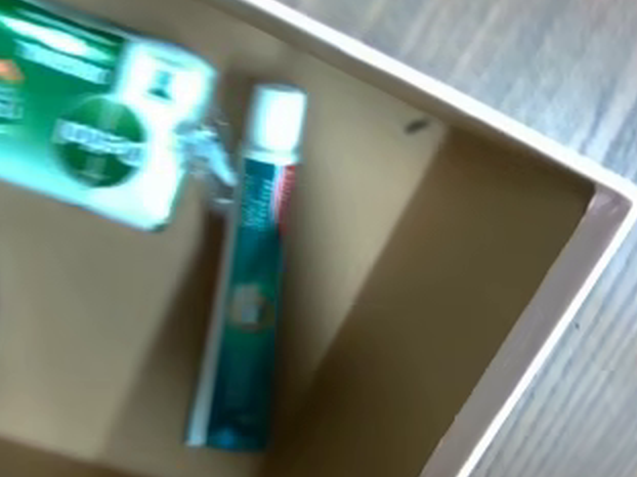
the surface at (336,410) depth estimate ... 0.244 meters
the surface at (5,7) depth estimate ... 0.181 meters
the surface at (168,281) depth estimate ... 0.244 meters
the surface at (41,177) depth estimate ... 0.196 meters
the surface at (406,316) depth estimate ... 0.227 meters
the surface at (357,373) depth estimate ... 0.241 meters
